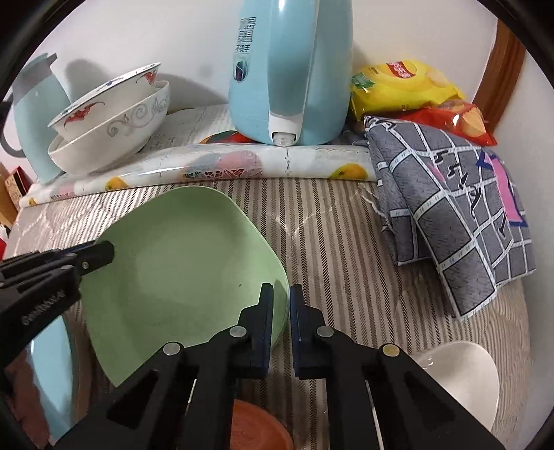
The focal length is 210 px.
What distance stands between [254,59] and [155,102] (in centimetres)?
12.2

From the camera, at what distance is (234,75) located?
0.171 metres

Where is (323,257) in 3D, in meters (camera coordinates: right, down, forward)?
(0.033, 0.017, 0.163)

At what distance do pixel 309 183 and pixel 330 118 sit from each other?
0.078m

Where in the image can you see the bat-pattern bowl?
(104, 100)

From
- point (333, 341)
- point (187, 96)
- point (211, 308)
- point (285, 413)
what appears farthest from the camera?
point (187, 96)

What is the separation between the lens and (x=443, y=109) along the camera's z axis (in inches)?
7.21

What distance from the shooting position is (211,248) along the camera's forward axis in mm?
159

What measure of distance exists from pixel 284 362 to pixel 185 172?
179mm

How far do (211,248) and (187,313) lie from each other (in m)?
0.054

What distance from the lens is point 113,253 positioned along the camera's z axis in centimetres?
13.6

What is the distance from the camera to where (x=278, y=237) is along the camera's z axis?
0.559 ft

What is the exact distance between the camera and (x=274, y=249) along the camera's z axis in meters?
0.165

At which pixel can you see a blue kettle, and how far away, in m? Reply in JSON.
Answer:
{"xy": [291, 69], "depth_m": 0.107}

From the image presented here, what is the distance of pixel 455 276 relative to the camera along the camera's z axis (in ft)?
0.357

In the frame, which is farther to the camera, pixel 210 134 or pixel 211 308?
pixel 210 134

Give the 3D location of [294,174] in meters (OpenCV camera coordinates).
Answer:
(0.012, -0.057, 0.191)

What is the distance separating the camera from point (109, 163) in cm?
17.6

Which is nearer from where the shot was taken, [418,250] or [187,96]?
[418,250]
